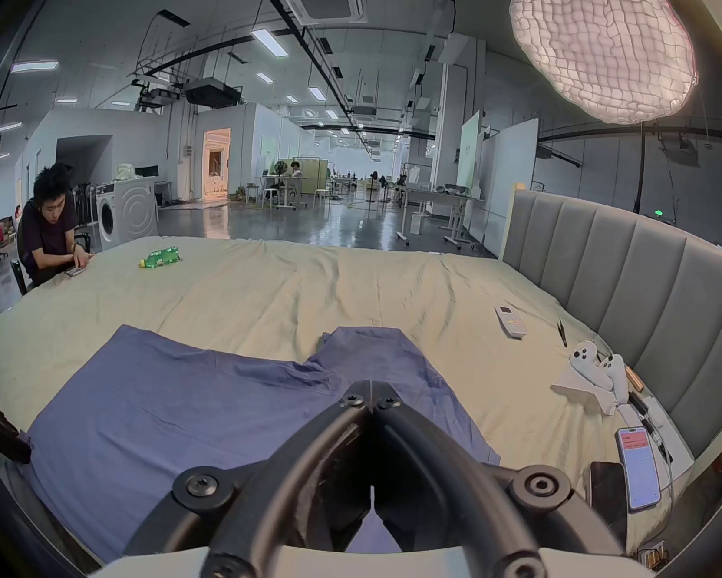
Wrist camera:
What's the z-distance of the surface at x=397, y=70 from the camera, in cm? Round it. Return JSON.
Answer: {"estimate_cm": 519}
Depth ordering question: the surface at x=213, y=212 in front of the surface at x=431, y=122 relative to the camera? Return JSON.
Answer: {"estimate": true}
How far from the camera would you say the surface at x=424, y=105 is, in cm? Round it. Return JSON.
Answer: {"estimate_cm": 566}
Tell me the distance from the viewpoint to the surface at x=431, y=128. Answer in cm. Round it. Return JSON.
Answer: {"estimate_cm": 624}
